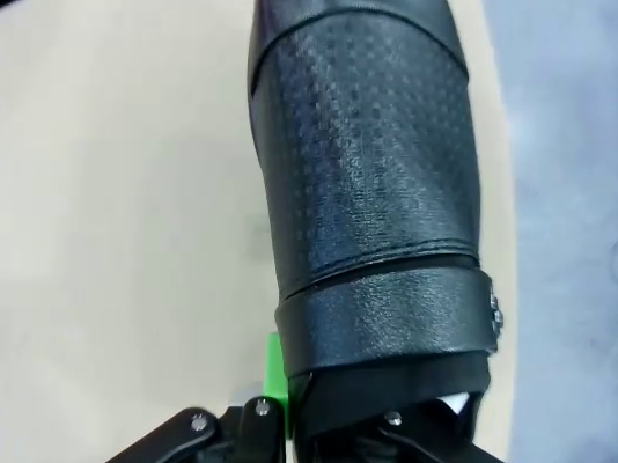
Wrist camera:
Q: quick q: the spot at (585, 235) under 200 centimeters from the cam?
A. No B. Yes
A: B. Yes
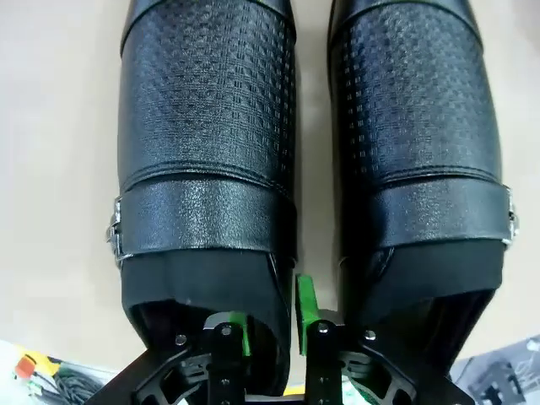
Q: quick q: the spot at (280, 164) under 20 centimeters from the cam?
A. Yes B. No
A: A. Yes
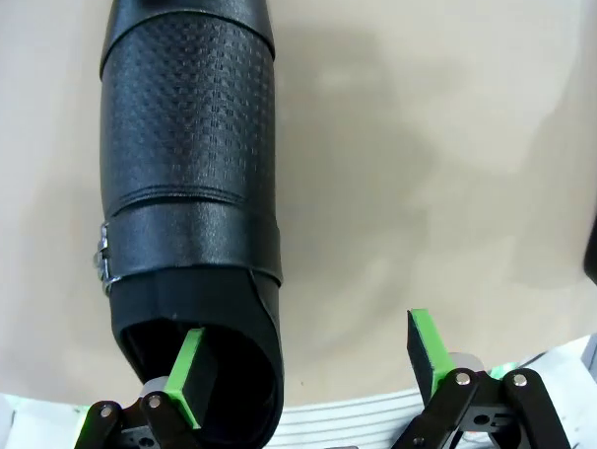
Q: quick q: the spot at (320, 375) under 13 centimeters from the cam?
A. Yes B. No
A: B. No
